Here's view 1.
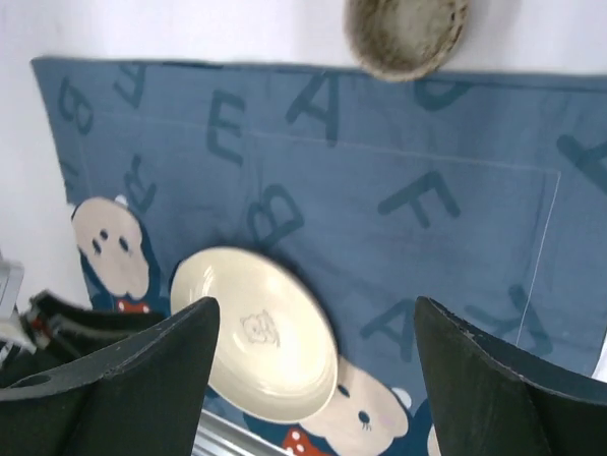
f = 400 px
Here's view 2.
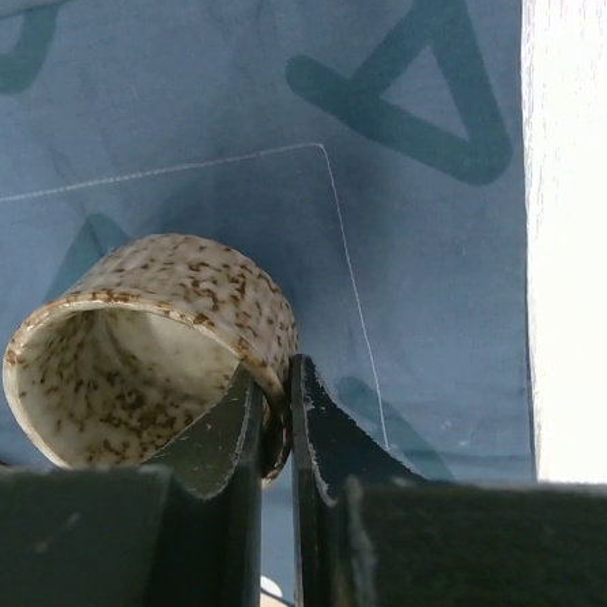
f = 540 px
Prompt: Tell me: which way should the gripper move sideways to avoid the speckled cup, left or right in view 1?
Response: left

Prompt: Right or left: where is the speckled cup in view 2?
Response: left

